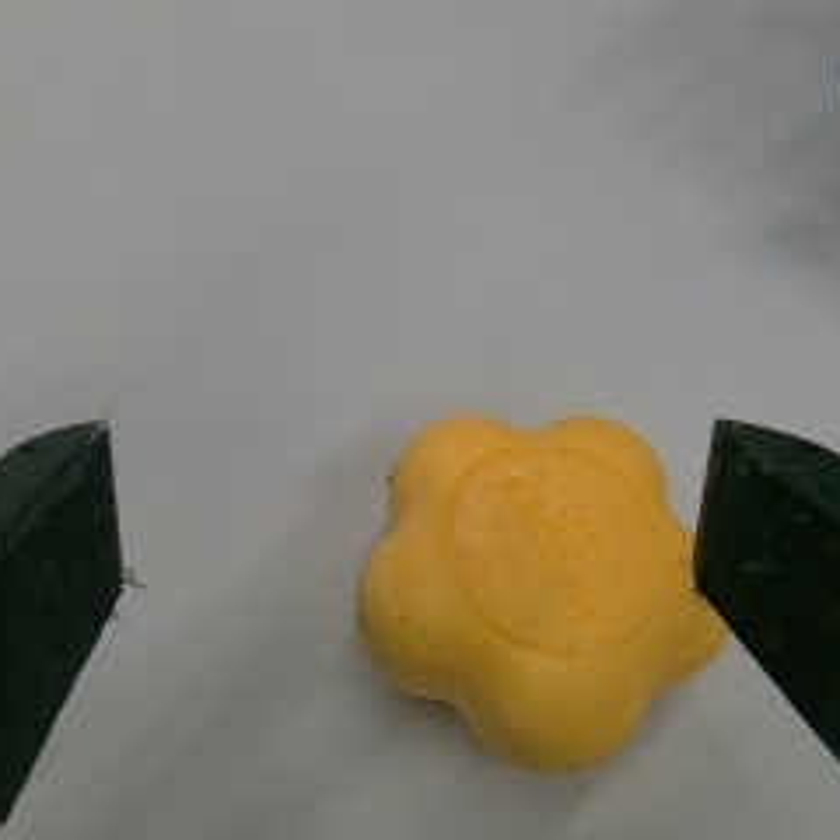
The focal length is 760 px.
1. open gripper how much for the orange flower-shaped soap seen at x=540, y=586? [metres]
Looks like 0.062 metres.
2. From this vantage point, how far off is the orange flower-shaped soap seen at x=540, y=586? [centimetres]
Estimated at 12.4 centimetres.
